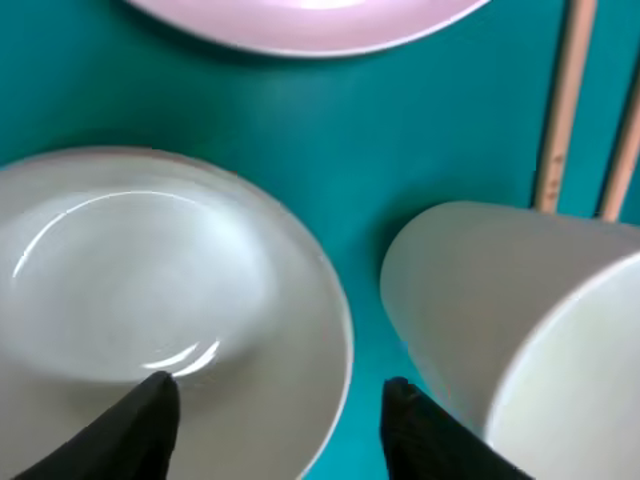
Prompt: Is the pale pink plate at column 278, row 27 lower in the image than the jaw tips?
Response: no

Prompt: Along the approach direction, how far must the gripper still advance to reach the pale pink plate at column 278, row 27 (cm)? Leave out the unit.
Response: 7.4

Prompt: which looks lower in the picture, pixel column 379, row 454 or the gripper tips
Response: pixel column 379, row 454

